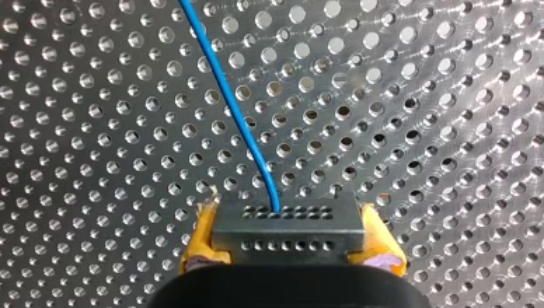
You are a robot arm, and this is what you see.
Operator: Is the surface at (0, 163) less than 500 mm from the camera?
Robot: yes
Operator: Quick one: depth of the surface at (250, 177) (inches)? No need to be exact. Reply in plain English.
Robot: The surface at (250, 177) sits 11 in from the camera.
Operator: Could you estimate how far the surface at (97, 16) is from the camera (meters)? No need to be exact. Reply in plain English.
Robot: In camera coordinates, the surface at (97, 16) has a depth of 0.26 m.
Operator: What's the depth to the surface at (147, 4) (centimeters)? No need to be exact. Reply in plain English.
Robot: Looking through the camera, the surface at (147, 4) is about 25 cm away.
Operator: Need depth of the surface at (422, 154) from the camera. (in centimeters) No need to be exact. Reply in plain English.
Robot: Looking through the camera, the surface at (422, 154) is about 26 cm away.
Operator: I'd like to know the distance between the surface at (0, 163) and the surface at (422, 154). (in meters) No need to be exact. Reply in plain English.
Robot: The surface at (422, 154) lies at a distance from the surface at (0, 163) of about 0.29 m.
